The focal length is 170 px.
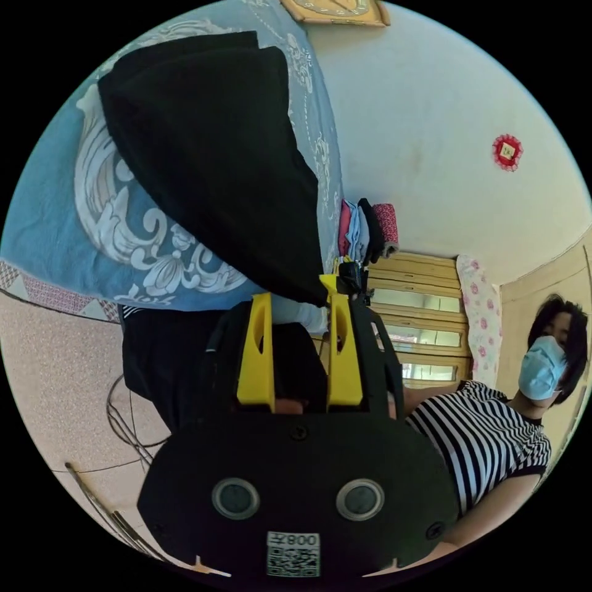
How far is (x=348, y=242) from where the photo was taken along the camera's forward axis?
3.432ft

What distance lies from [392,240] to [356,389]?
1.16m

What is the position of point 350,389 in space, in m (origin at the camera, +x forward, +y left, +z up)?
(0.065, -0.022, -0.037)

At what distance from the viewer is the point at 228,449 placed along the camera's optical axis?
40mm

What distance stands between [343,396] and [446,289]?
2.21 metres

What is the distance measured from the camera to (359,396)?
0.06 metres

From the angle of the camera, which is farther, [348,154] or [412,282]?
[412,282]

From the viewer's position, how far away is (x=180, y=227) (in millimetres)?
102

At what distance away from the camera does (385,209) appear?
40.52 inches

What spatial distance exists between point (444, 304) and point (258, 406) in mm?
2218

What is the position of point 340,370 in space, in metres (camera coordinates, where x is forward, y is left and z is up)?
(0.072, -0.018, -0.031)

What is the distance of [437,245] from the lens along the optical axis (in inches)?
56.54

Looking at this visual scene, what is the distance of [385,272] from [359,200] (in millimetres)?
864

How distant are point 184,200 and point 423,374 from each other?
221.0cm

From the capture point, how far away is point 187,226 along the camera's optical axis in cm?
10.7

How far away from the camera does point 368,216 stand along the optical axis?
3.444 feet

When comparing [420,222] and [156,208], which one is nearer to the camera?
[156,208]

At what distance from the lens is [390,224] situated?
3.290 ft

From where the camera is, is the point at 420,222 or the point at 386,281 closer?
the point at 420,222

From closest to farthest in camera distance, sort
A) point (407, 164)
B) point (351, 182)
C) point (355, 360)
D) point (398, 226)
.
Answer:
point (355, 360) < point (407, 164) < point (351, 182) < point (398, 226)

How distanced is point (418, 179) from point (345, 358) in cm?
136.6

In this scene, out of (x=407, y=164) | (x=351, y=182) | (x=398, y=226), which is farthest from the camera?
(x=398, y=226)

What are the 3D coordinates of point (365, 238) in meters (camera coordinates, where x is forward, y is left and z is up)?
(1.031, -0.430, 0.408)
